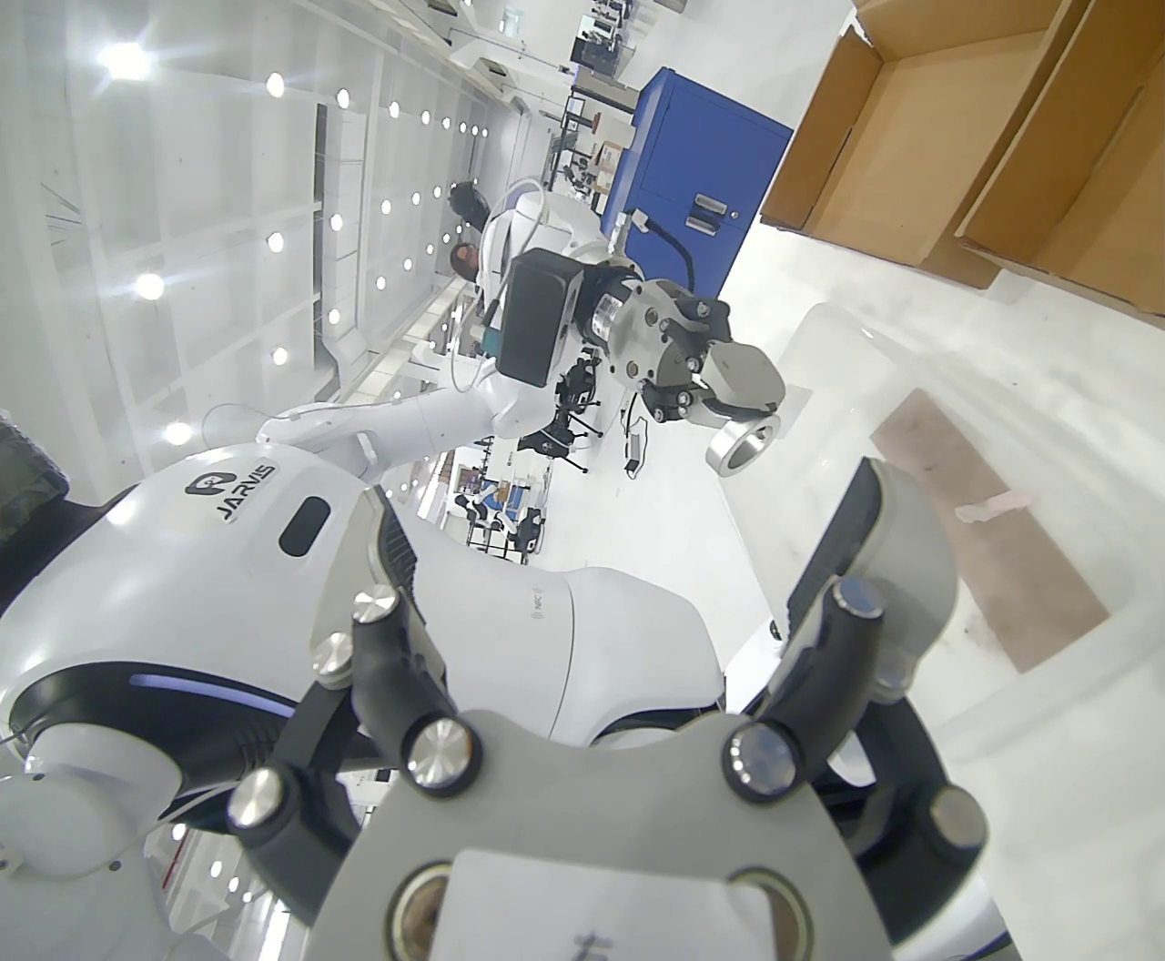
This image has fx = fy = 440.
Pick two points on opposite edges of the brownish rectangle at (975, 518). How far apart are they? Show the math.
Real size ≈ 20.6 cm
Opposite edges: (897, 408), (1066, 645)
Size in the image = √((1066 − 897)² + (645 − 408)²) = 291 px
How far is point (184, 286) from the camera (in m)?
3.087
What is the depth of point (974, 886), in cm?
23.4
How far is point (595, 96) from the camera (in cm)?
399.3
